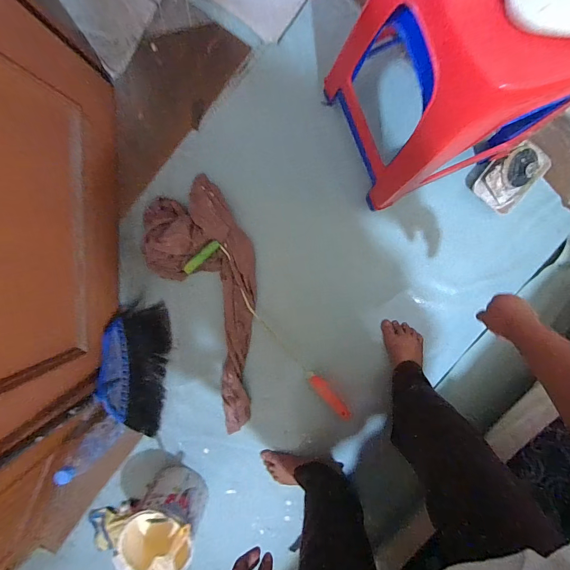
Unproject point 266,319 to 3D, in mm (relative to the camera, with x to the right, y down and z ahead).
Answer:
(-52, 96, 924)

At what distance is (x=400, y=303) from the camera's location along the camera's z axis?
943 millimetres

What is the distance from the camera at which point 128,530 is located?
854 mm

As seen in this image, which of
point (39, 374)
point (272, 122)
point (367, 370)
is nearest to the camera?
point (39, 374)

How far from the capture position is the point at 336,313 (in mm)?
965

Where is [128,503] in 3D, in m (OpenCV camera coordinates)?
(-0.473, 0.660, 1.013)

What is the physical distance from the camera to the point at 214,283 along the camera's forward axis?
92.2 cm

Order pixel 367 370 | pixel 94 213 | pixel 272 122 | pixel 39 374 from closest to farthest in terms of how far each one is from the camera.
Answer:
pixel 39 374 < pixel 94 213 < pixel 272 122 < pixel 367 370

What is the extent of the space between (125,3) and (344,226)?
80.8 centimetres

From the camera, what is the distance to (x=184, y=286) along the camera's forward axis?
90.9cm

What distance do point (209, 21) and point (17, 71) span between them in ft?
1.59

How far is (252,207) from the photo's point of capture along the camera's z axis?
36.14 inches

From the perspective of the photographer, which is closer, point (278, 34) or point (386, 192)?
point (386, 192)

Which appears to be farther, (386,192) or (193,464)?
(193,464)

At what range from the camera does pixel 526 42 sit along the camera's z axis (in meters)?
0.36

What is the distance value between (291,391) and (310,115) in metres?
0.75

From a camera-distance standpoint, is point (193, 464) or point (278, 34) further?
point (193, 464)

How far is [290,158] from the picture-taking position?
90.6 cm

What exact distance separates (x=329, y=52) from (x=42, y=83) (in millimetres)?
647

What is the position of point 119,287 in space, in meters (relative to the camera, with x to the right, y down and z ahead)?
(-0.456, 0.007, 0.924)

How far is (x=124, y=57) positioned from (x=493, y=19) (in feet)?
2.90

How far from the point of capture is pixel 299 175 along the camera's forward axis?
92.2cm

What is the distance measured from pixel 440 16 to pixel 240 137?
595 mm
